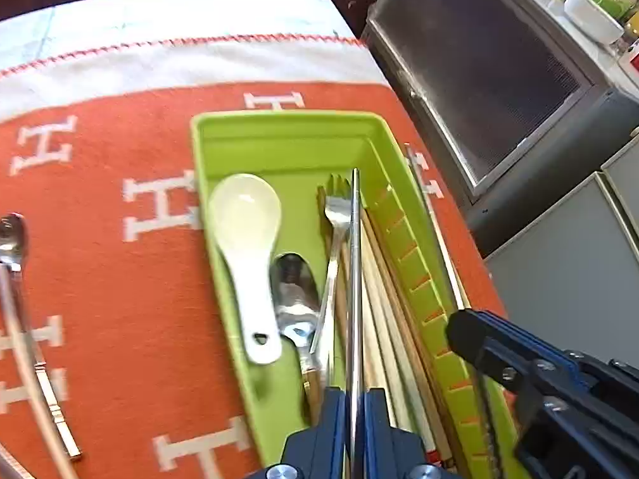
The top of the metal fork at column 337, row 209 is 0.8 in above the table.
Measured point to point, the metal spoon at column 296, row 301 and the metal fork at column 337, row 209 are 2.5 in apart.
